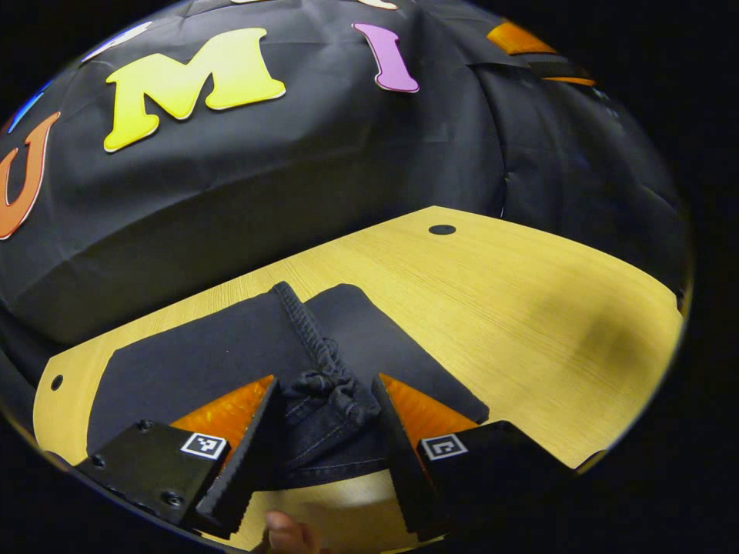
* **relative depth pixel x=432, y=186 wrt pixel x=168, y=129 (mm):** 319
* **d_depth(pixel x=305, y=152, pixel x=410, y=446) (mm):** 286
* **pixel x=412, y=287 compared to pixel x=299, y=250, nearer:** pixel x=412, y=287
